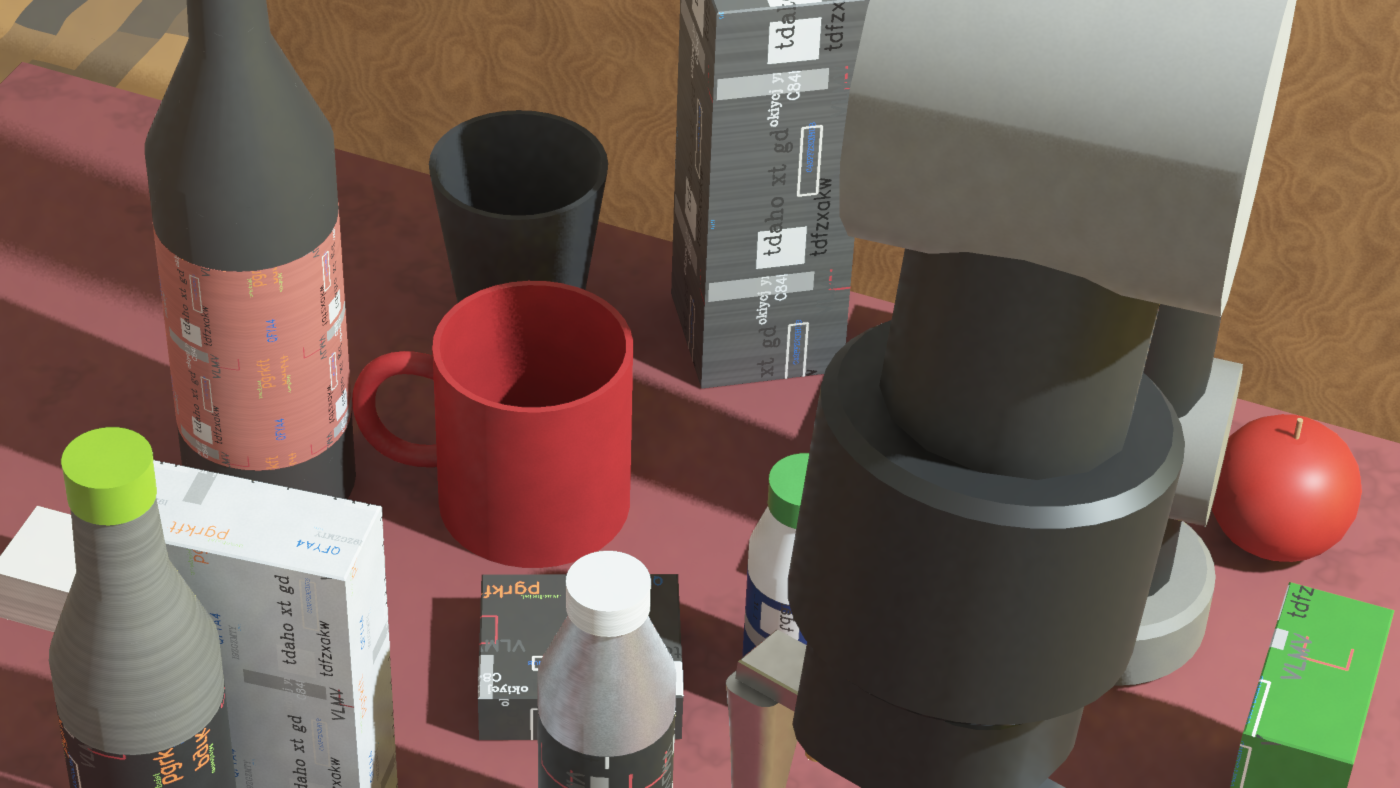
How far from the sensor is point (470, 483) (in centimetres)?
125.7

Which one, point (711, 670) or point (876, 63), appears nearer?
point (876, 63)

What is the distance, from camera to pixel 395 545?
1287mm

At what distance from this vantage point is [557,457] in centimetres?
123.8

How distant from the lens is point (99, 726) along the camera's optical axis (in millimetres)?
1036

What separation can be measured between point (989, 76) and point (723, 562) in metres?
0.77

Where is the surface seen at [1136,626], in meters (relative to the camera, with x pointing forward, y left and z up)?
(0.609, -0.090, -0.048)

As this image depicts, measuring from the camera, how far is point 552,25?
1750mm

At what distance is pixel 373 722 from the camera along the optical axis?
112.6cm

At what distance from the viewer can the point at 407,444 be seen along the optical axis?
1.29m

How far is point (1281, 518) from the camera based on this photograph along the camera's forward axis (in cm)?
125.8

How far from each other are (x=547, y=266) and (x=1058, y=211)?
0.82 meters

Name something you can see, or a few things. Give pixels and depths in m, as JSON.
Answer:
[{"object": "mug", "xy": [514, 455], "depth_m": 1.235}, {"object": "cup", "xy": [518, 183], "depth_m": 1.395}]

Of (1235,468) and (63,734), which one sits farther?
(1235,468)

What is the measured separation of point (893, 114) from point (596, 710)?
558 millimetres

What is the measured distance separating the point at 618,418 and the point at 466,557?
96 mm

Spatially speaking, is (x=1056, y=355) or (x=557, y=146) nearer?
(x=1056, y=355)

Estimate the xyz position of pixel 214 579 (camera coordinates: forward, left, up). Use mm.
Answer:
(1067, 175, -67)
